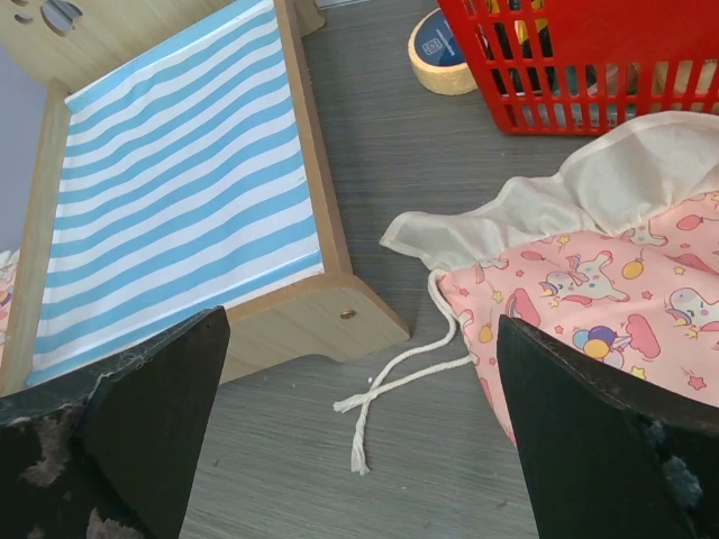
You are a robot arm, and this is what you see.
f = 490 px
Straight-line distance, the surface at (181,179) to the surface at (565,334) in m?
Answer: approximately 0.421m
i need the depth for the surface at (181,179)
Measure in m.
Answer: approximately 0.538m
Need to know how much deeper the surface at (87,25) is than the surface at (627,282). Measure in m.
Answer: approximately 0.289m
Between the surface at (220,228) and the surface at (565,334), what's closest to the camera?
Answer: the surface at (565,334)
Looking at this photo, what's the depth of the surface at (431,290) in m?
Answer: approximately 0.428m
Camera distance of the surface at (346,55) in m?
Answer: approximately 0.640m
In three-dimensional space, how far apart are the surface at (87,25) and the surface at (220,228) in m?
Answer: approximately 0.374m
